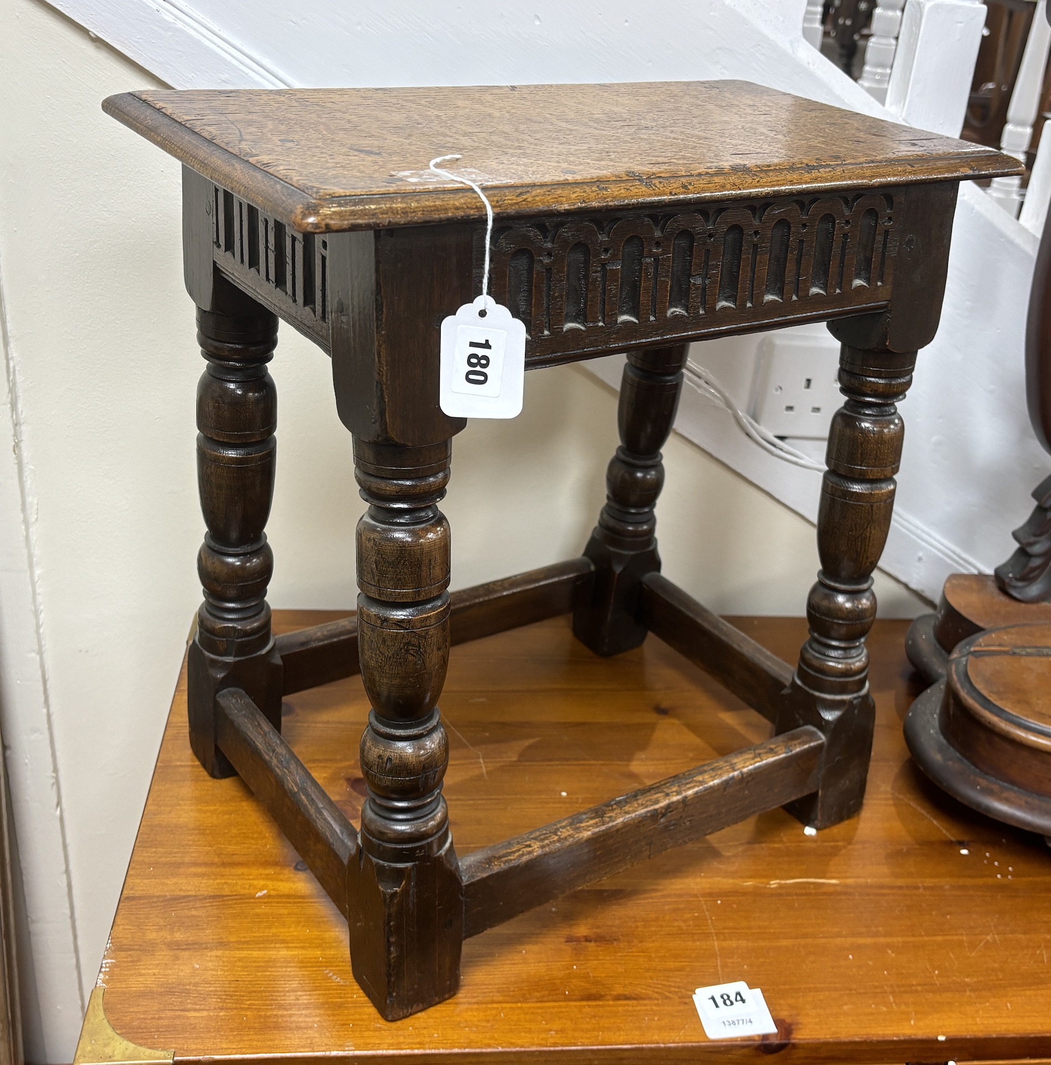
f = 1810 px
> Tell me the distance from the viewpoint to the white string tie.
Around 80.0 cm
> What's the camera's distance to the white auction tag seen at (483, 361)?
Around 83.4 cm
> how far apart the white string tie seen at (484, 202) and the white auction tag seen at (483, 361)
Around 7.5 cm
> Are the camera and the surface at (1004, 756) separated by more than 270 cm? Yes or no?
No
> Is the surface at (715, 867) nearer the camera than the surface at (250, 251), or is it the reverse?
The surface at (250, 251)
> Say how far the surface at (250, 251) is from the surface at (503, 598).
Around 39.1 cm
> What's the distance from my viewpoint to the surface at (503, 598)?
Around 124.7 cm
